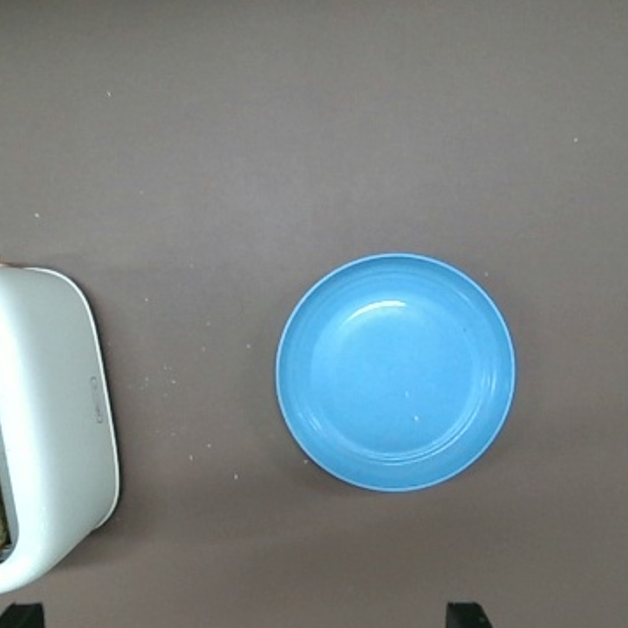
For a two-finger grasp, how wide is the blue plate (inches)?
The blue plate has a width of 7.8 inches.
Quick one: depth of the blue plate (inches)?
The depth of the blue plate is 22.9 inches.
